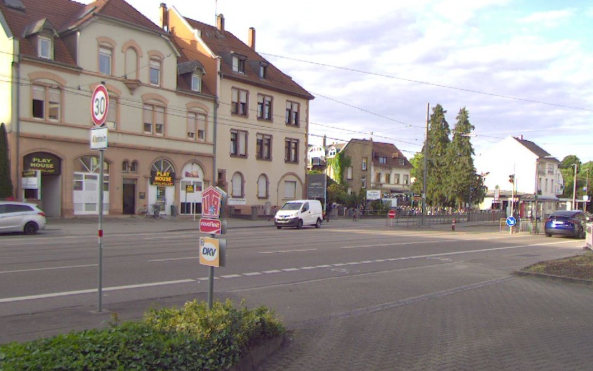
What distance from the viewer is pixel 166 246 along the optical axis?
18.2 metres

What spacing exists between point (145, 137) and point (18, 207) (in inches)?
600

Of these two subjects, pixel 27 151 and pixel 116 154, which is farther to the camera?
pixel 116 154

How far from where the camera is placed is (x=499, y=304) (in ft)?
30.2

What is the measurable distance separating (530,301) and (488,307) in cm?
104

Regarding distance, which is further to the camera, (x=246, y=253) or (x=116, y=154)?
(x=116, y=154)

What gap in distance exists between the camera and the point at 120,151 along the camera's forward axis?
38.2 metres

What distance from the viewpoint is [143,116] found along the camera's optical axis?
131 ft

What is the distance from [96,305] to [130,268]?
181 inches

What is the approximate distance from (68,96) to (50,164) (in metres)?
4.36

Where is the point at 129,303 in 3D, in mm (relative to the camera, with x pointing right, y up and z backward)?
(-2693, -1829, -8721)

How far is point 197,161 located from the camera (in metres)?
43.9

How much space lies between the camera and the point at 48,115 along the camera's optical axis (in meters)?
34.4

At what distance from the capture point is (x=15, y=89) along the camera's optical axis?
32.6 meters

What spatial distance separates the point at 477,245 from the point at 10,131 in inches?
1051

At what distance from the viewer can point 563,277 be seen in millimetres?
12326

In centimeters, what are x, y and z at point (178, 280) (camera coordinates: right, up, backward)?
(-253, -196, -1168)

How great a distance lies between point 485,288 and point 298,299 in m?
4.06

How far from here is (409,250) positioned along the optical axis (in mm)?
19881

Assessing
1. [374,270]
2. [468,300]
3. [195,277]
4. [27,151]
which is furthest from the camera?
[27,151]

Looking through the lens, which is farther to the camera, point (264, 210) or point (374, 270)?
point (264, 210)

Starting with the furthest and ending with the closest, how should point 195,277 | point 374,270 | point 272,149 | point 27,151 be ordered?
1. point 272,149
2. point 27,151
3. point 374,270
4. point 195,277

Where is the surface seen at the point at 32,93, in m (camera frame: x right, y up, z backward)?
(-16.11, 5.34, -33.67)
